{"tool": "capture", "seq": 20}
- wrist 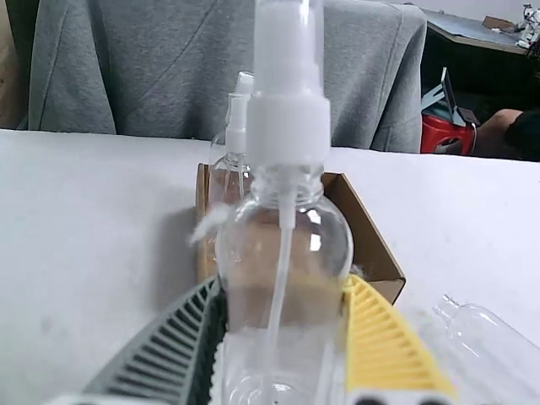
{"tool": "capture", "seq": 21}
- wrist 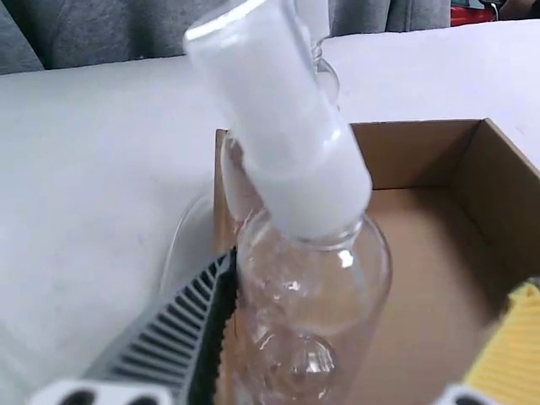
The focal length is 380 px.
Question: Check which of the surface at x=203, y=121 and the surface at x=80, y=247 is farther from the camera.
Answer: The surface at x=203, y=121

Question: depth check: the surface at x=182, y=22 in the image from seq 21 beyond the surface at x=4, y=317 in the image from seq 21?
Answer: Yes

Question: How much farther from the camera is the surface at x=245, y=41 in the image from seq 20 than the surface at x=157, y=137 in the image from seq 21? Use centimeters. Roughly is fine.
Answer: 9 cm

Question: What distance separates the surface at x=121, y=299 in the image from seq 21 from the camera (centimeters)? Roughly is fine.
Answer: 21 cm

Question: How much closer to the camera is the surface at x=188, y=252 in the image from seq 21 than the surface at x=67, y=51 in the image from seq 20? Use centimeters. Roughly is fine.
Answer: 17 cm

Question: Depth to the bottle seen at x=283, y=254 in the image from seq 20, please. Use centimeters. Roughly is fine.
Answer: 10 cm

